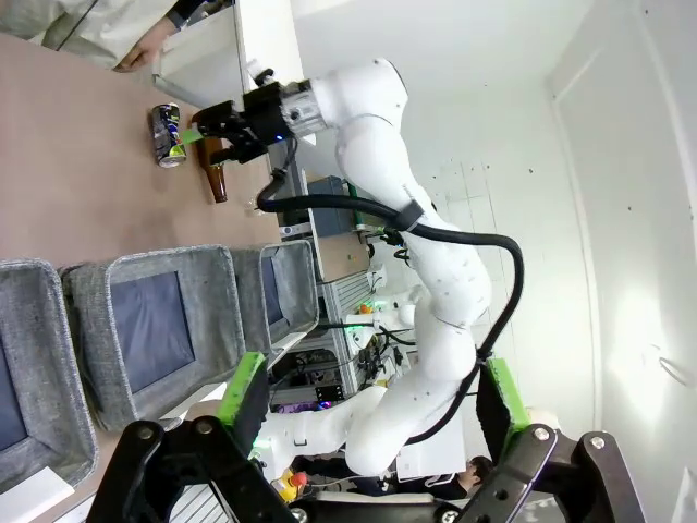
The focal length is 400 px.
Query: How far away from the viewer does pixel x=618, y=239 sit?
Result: 2.41 m
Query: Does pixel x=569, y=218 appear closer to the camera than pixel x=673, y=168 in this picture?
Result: No
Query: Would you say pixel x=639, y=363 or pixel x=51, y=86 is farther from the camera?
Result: Pixel x=639, y=363
